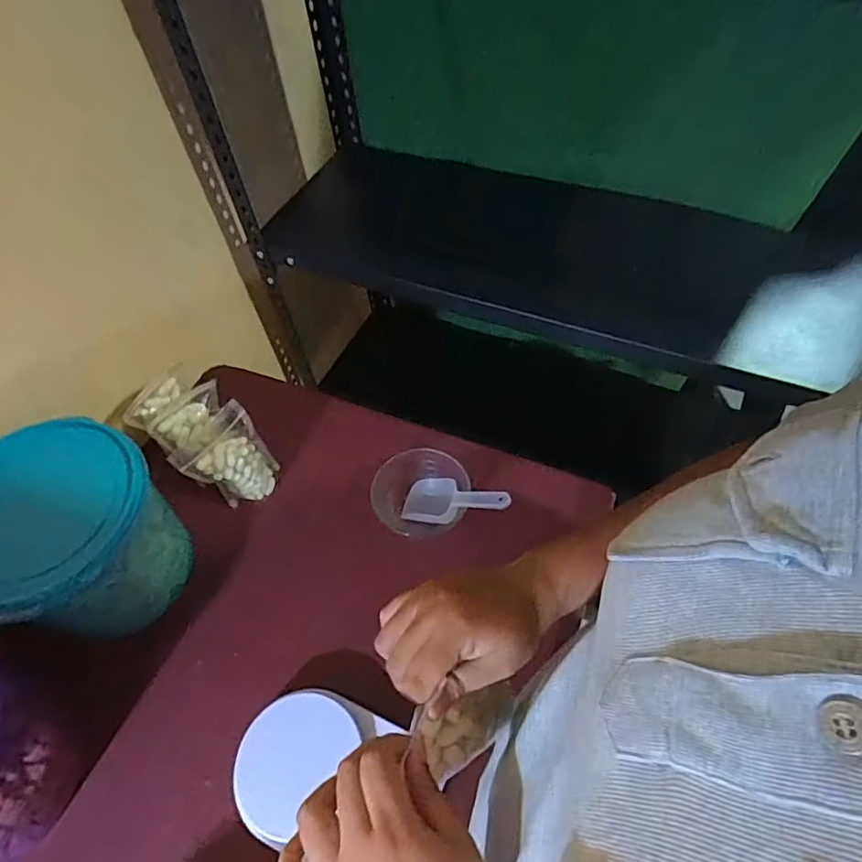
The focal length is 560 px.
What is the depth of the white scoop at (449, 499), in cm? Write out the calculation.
Edge pixels: (404, 500), (511, 500)
Real span ≈ 13.1 cm
Apparent span = 511 - 404 = 107 px
Depth = focal length × real span / apparent span = 560 × 13.1 / 107 = 68.6 cm
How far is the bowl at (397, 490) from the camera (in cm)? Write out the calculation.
Edge pixels: (369, 487), (471, 487)
Real span ≈ 12.7 cm
Apparent span = 471 - 369 = 102 px
Depth = focal length × real span / apparent span = 560 × 12.7 / 102 = 69.7 cm
